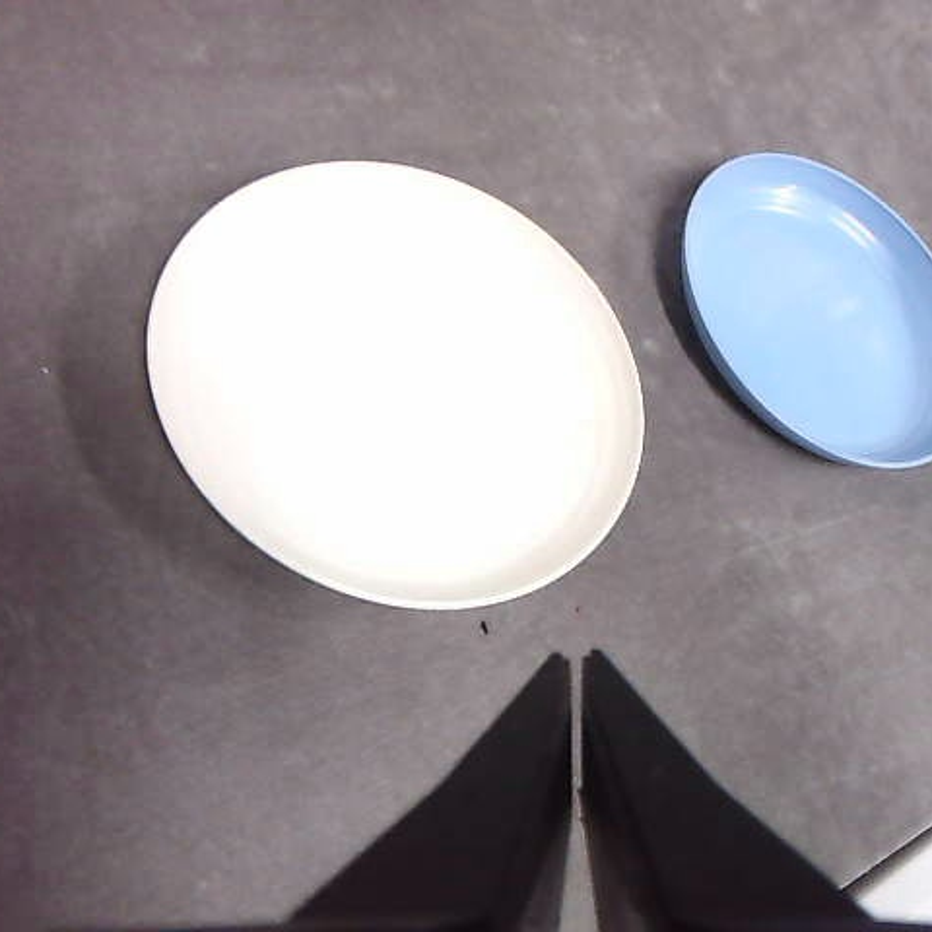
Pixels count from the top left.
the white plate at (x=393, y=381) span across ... 0.201 meters.
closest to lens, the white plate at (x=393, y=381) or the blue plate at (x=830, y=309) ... The white plate.
